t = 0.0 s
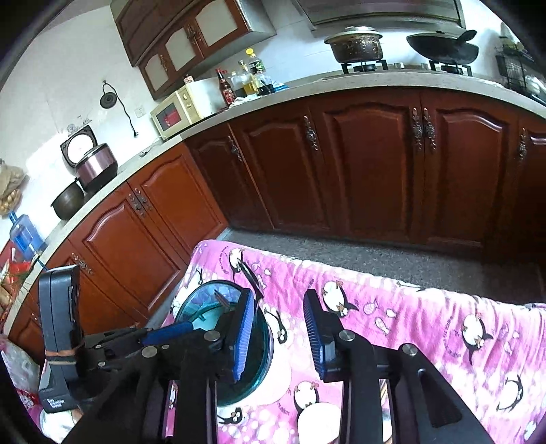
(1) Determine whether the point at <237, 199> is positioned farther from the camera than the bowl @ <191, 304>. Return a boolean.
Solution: true
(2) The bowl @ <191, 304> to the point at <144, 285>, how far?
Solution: 102.7 centimetres
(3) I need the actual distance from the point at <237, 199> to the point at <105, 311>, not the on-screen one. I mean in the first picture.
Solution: 100.9 centimetres
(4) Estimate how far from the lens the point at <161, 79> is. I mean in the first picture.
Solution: 105.6 centimetres
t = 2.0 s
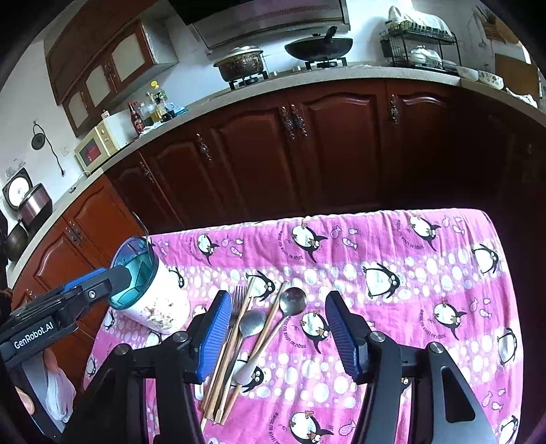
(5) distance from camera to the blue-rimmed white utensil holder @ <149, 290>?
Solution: 25.5 centimetres
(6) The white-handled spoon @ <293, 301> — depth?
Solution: 30.4 centimetres
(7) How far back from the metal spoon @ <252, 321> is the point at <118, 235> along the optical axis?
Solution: 80.9 centimetres
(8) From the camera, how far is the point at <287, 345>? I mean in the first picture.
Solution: 27.4 centimetres
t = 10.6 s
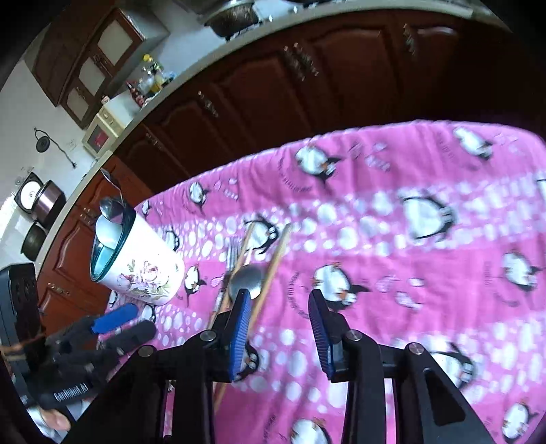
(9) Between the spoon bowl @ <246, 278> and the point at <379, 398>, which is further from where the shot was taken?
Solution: the spoon bowl @ <246, 278>
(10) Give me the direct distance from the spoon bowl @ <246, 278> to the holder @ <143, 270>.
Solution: 13.7 centimetres
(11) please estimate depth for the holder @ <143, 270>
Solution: 23.0 centimetres
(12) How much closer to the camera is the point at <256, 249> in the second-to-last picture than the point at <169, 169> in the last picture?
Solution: 72.1 centimetres
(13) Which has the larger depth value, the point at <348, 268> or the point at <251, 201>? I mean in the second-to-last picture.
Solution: the point at <251, 201>
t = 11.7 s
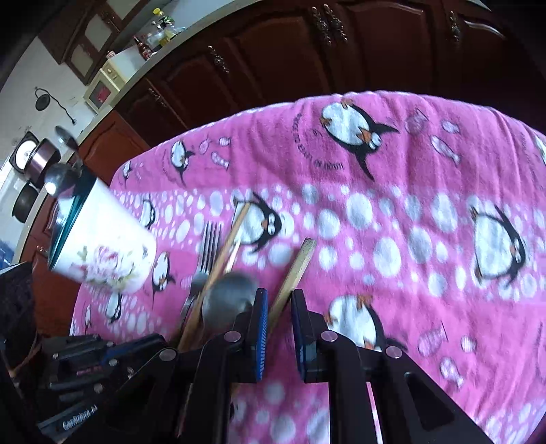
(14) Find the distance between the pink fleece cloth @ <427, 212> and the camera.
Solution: 10.9 centimetres
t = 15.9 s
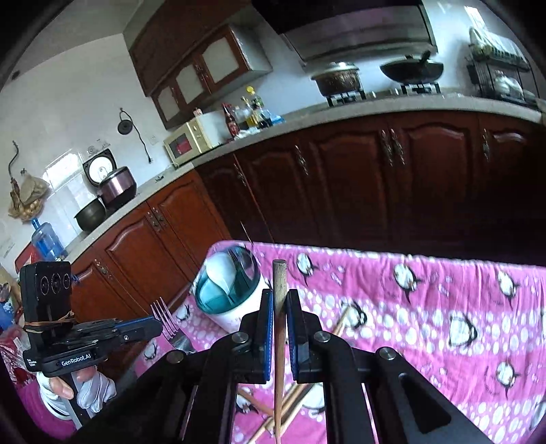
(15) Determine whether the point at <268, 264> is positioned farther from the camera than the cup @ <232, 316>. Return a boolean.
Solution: true
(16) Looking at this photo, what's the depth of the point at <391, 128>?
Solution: 63.1 centimetres
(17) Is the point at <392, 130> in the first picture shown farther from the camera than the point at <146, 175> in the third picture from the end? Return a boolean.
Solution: false
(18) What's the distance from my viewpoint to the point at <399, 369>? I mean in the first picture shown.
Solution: 5.7 centimetres
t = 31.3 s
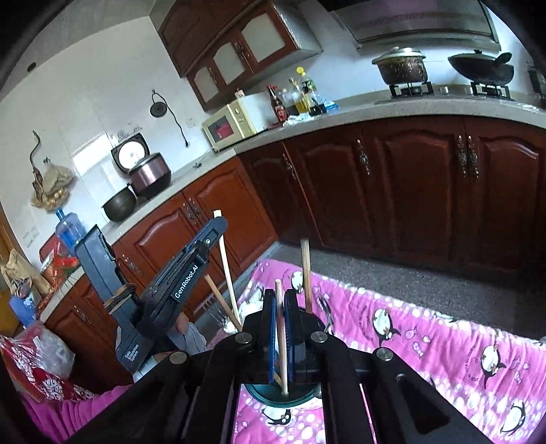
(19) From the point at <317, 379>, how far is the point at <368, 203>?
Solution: 92.2 centimetres
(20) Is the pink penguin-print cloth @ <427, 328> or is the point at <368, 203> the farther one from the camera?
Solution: the point at <368, 203>
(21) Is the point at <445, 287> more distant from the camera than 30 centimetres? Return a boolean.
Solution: true
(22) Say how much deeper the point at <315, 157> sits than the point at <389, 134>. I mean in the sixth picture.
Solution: 29.2 centimetres
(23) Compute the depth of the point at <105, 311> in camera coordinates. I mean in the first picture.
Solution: 79.7 centimetres
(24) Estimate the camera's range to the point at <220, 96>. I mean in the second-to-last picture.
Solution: 133.7 centimetres
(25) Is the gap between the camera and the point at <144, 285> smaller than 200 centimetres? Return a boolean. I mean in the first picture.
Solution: true
